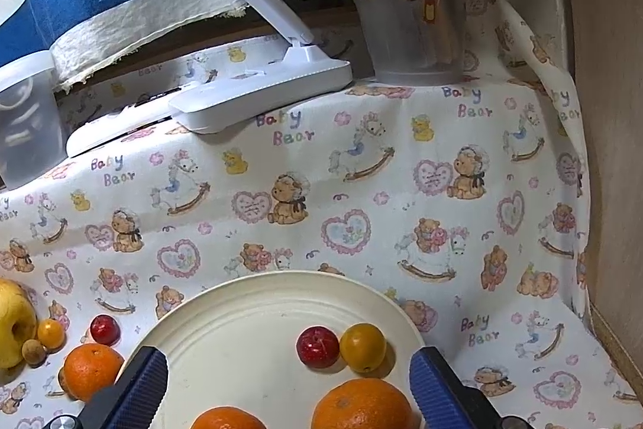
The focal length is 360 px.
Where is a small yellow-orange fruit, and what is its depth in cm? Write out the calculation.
Location: (364, 346)
Edges: (346, 364), (382, 331)
Size in pixels = √((382 - 346)² + (364 - 331)²) = 49 px
Actual size ≈ 2.9 cm
Depth = focal length · actual size / size in pixels = 360 · 2.9 / 49 = 21.3 cm
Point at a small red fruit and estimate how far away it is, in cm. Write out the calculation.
Location: (317, 346)
Edges: (296, 347), (339, 347)
Size in pixels = 339 - 296 = 43 px
Actual size ≈ 2.7 cm
Depth = focal length · actual size / size in pixels = 360 · 2.7 / 43 = 22.6 cm
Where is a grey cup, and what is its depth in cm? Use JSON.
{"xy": [414, 31], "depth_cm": 20.9}
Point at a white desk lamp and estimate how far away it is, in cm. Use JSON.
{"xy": [266, 90], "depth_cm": 22.1}
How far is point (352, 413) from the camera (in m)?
0.151
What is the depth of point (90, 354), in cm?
22.2
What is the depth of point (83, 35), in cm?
21.9
